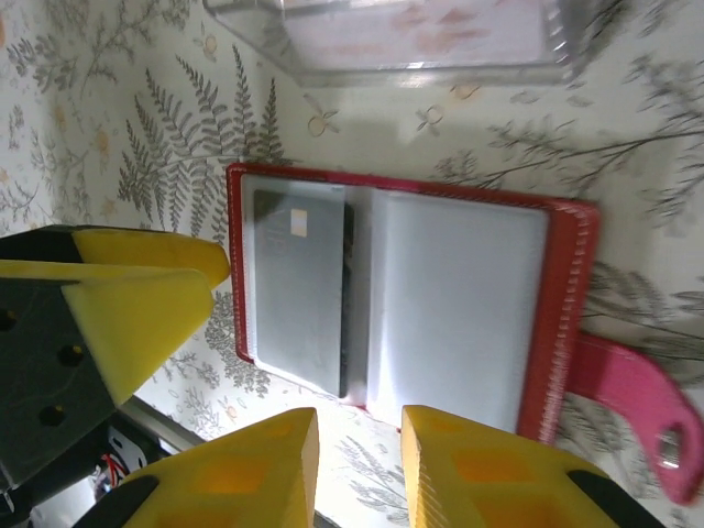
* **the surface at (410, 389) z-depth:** 16.9 cm
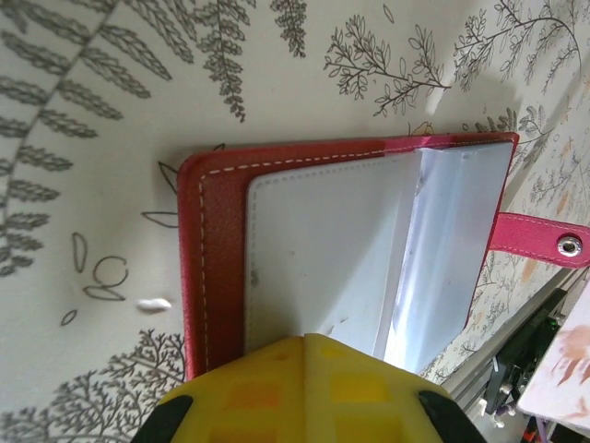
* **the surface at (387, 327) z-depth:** 13.3 cm
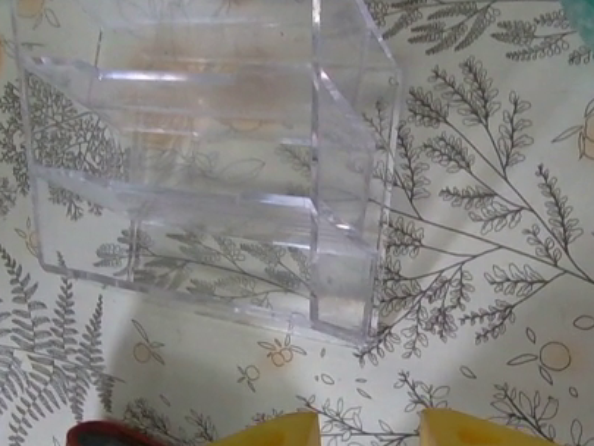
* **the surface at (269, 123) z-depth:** 20.9 cm
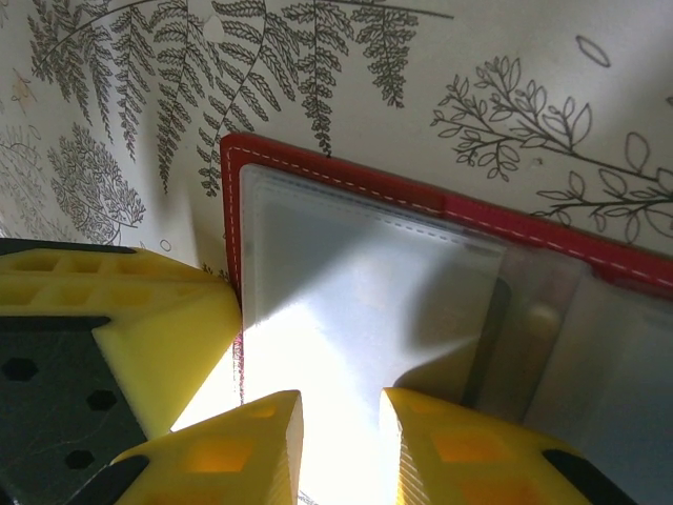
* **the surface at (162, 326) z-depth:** 9.8 cm
